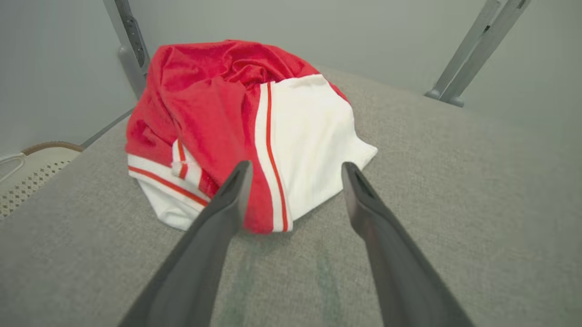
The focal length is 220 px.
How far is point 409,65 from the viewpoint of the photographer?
1.913 feet

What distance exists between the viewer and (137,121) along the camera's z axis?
172 millimetres

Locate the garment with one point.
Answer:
[241, 127]

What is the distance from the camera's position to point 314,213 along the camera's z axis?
6.73 inches

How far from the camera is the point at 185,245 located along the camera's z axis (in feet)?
0.206

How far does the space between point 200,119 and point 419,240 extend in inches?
7.05

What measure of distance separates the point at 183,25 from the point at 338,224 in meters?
0.836

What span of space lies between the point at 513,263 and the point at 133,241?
0.275 metres

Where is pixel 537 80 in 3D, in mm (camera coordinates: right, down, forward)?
(590, -183, 498)

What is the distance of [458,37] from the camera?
1.651 feet

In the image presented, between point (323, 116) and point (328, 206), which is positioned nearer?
point (328, 206)

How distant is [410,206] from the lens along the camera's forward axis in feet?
0.593

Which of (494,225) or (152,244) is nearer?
(152,244)

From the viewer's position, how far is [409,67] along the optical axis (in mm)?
585

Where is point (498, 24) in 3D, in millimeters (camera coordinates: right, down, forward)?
(454, -289, 461)

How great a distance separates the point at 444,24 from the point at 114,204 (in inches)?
26.82

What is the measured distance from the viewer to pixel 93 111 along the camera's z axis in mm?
558

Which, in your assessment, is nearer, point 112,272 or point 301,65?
point 112,272
